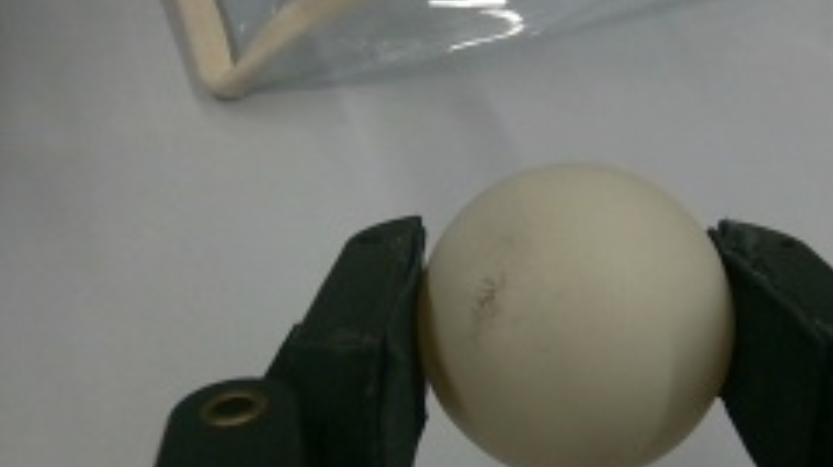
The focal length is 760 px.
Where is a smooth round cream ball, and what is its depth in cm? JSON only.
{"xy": [573, 311], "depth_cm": 6.8}
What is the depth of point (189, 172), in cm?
20.4
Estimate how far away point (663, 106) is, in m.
0.237
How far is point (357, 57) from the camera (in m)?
0.229
